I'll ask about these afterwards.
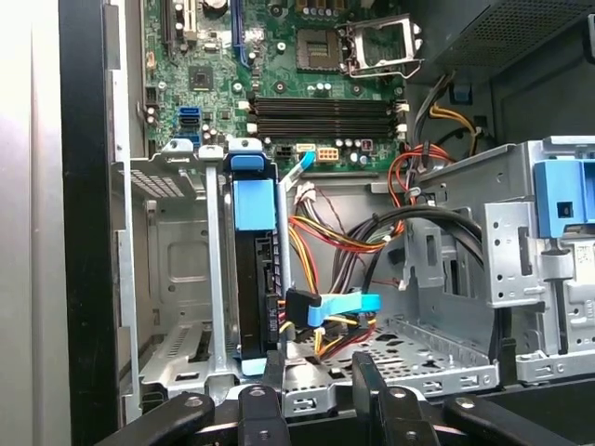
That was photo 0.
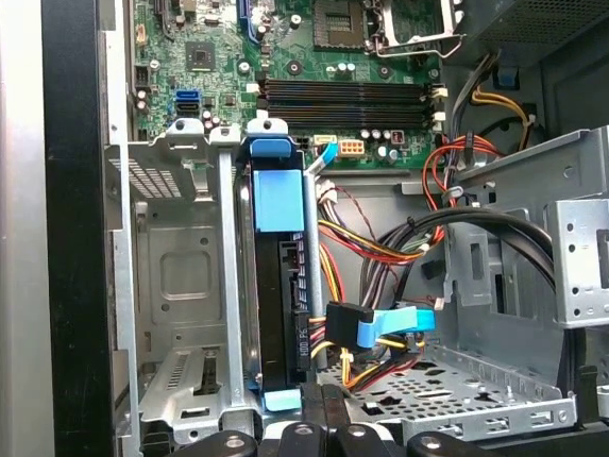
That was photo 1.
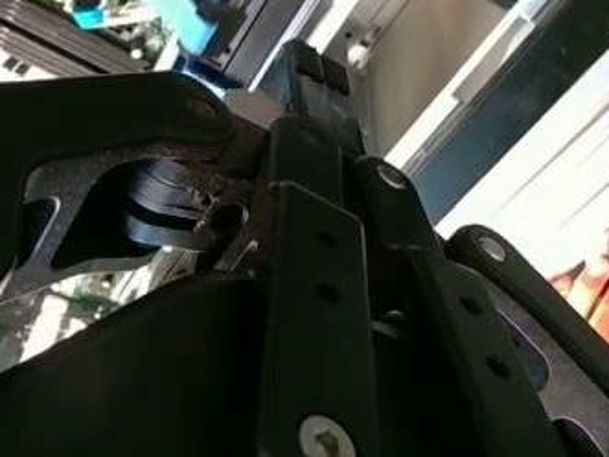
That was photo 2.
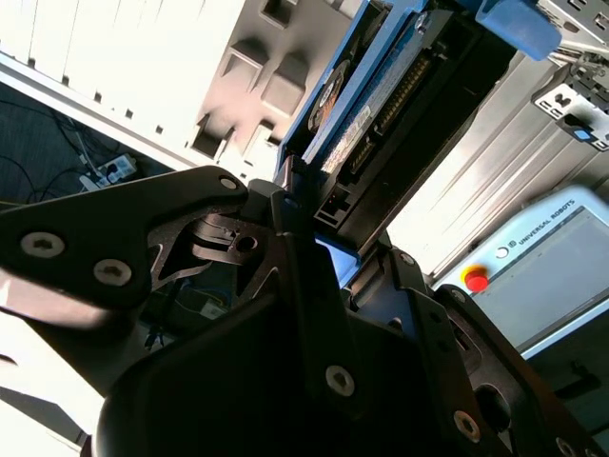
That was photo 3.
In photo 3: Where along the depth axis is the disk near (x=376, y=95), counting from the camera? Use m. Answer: That's 0.121 metres.
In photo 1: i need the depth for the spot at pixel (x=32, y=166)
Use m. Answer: Estimated at 0.307 metres.
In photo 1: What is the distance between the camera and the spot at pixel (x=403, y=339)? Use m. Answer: Approximately 0.180 metres.
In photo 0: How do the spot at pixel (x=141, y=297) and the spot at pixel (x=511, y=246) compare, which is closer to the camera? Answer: The spot at pixel (x=511, y=246) is closest.
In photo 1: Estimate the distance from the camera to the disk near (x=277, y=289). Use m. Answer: Close to 0.180 metres.
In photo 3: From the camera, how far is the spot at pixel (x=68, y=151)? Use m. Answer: 1.397 metres from the camera.
